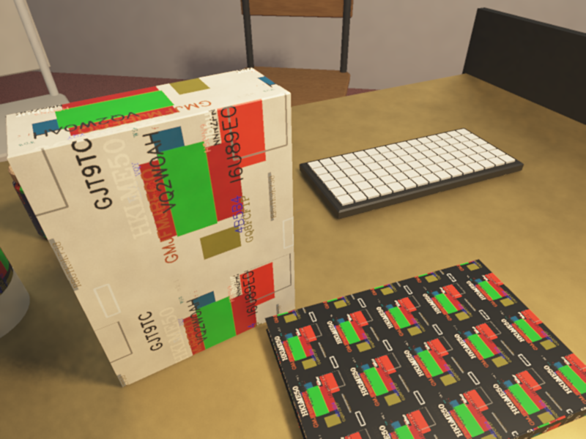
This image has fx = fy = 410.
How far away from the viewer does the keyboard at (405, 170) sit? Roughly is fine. 59 cm
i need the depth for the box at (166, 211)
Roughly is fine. 28 cm
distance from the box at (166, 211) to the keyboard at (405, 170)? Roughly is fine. 40 cm
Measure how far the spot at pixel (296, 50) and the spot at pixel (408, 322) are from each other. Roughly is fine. 257 cm
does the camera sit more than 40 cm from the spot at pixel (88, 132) No
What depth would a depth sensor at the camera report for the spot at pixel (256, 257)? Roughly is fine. 35 cm
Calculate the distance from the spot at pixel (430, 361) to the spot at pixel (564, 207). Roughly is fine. 34 cm
